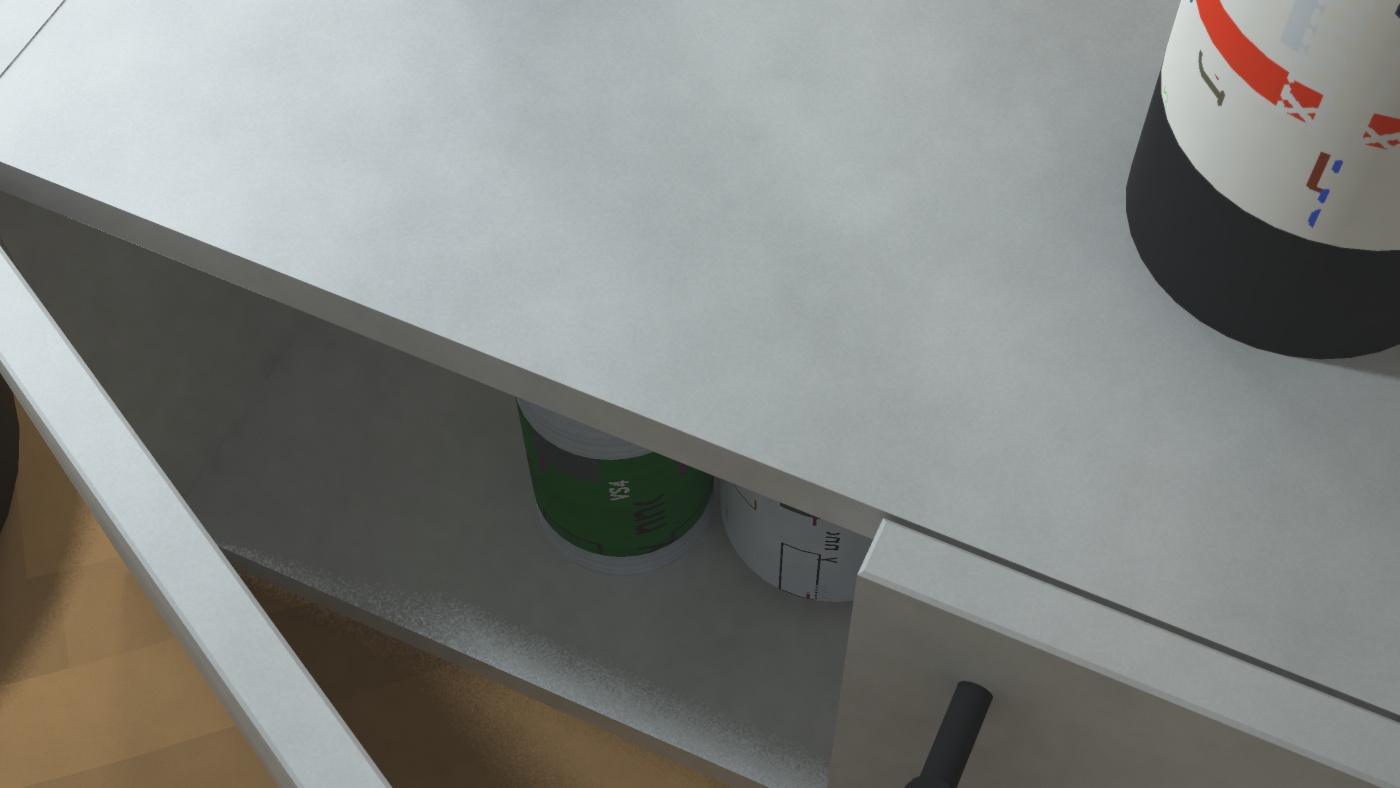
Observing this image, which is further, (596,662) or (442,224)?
(596,662)

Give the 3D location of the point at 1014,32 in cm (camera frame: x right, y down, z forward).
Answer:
(7.5, -8.6, 43.8)

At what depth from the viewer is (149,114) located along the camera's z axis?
16.89 inches

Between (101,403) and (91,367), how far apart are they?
0.451 feet

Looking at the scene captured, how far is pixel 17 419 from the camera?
631 millimetres

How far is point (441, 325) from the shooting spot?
39.8 cm

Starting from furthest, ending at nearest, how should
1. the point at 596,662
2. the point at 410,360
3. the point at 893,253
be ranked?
the point at 410,360
the point at 596,662
the point at 893,253

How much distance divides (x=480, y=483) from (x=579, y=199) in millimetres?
206

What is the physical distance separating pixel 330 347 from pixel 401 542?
0.264 feet

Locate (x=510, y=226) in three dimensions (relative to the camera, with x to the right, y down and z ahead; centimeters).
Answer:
(-4.2, -3.7, 41.1)

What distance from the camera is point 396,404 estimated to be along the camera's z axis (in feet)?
2.025

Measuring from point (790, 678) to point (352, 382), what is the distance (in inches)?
7.13

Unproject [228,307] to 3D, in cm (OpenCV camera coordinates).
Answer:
(-14.9, -2.7, 57.9)

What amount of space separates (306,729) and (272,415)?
11.00 inches

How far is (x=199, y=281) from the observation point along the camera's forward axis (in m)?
0.557

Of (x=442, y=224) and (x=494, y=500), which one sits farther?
(x=494, y=500)

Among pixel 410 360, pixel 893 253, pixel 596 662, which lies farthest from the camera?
pixel 410 360

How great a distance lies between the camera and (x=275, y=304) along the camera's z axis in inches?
23.96

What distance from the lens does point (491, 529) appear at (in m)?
0.593

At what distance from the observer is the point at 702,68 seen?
434mm

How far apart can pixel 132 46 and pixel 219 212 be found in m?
0.057

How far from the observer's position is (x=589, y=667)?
56.8 centimetres
